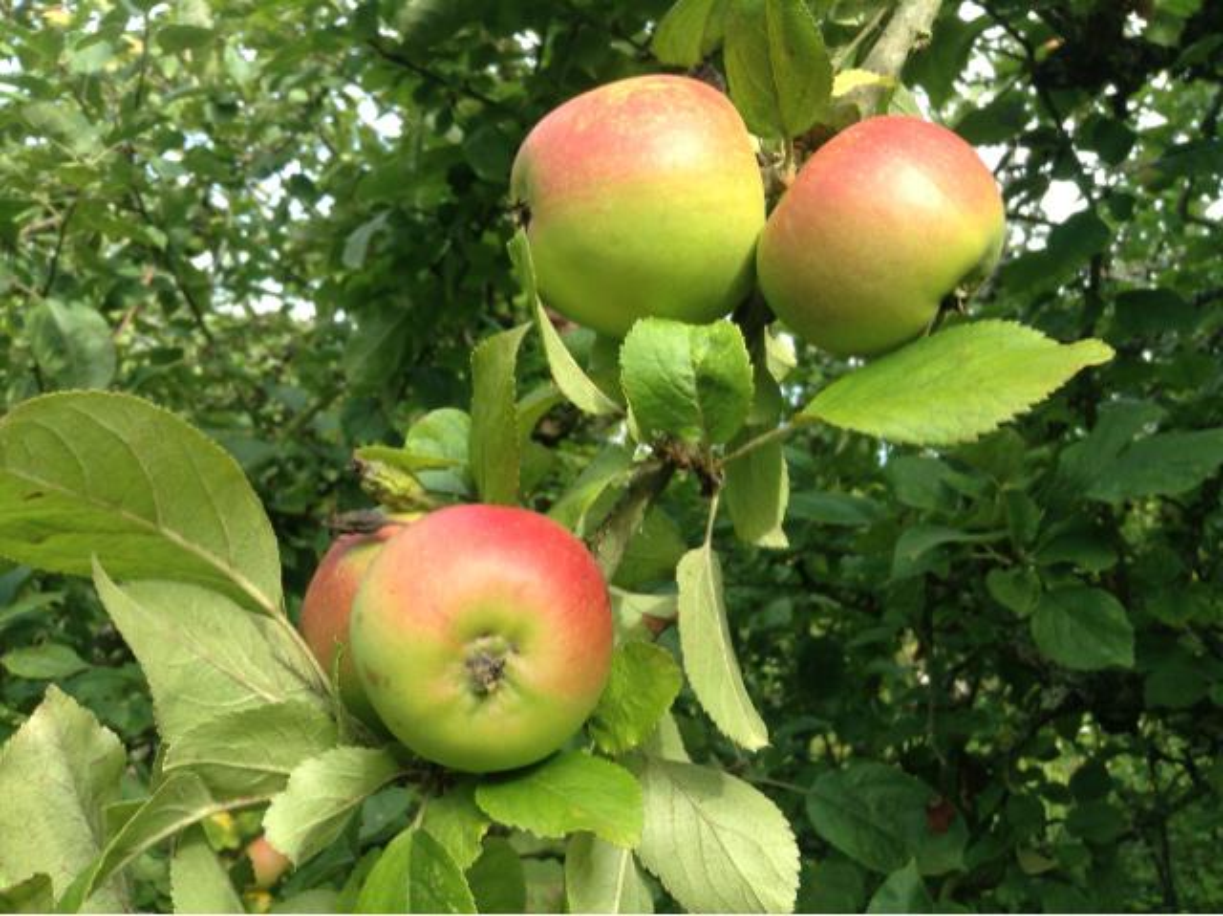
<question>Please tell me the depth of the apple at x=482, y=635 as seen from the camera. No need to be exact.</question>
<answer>51cm.</answer>
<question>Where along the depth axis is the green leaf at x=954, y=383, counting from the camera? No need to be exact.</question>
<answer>52cm.</answer>
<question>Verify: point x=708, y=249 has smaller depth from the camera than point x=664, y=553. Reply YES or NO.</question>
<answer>YES.</answer>
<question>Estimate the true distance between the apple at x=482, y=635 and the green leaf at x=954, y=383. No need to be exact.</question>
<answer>14cm.</answer>
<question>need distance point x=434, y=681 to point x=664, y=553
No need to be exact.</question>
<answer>17cm.</answer>
